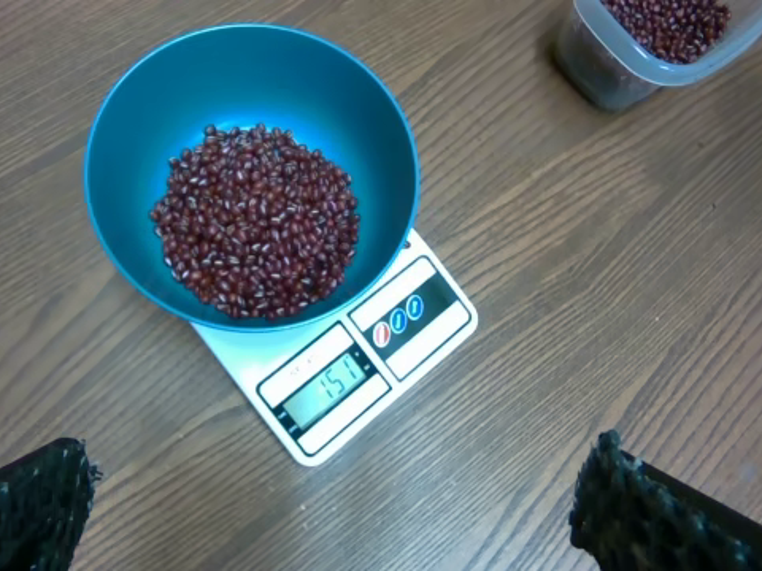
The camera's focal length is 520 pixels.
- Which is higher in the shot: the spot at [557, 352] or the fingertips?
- In the shot, the spot at [557, 352] appears higher than the fingertips.
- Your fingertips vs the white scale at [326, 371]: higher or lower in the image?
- In the image, the fingertips appear lower than the white scale at [326, 371].
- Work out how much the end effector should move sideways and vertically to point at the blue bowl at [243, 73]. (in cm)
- Jog 6 cm to the left and 5 cm up.
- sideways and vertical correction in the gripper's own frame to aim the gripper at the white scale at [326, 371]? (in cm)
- The alignment correction needed for the white scale at [326, 371] in gripper coordinates is 1 cm to the left and 12 cm down.
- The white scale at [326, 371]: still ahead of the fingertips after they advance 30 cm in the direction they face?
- No.
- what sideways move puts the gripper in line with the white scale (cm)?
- 1 cm to the left, roughly.
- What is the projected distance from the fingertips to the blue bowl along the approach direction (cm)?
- 26 cm ahead.
